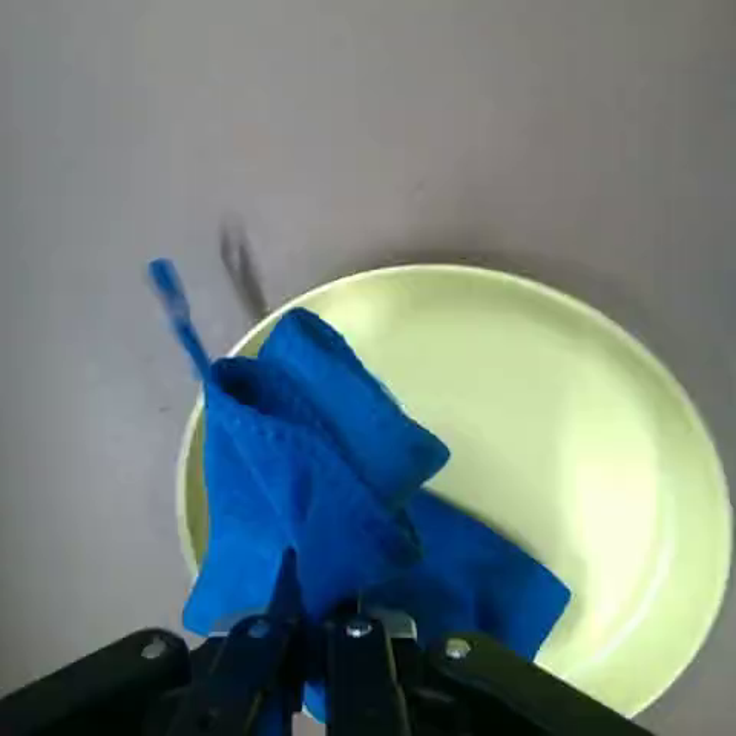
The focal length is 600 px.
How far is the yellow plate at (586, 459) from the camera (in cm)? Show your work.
Physical span ≈ 15.7 cm
Opposite edges: (361, 273), (711, 626)
Span in pixels = sqrt((711 - 361)^2 + (626 - 273)^2) = 497 px
Distance from the camera = focal length * physical span / span in pixels = 600 * 15.7 / 497 = 19.0 cm
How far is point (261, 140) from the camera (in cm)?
20.0
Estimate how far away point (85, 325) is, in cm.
23.3
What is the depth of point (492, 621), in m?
0.175
